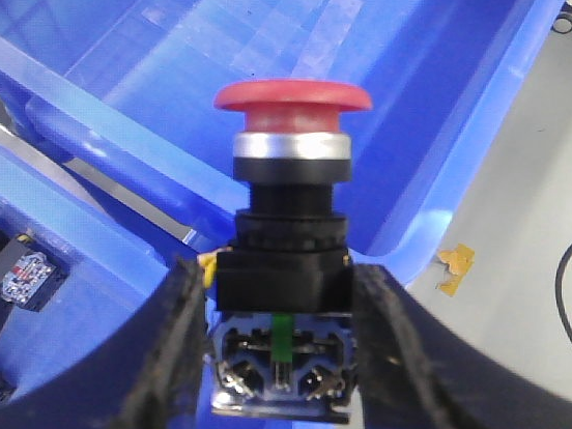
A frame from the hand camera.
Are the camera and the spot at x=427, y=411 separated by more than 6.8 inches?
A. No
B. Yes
A. No
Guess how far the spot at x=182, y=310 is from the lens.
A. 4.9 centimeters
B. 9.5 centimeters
B. 9.5 centimeters
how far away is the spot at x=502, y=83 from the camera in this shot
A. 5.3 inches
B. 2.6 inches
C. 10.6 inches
C. 10.6 inches
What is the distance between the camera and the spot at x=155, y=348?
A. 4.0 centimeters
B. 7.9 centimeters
B. 7.9 centimeters
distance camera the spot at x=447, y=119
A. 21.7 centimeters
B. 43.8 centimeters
B. 43.8 centimeters
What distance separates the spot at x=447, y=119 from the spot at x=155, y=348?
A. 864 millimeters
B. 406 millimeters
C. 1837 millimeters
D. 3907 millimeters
B. 406 millimeters
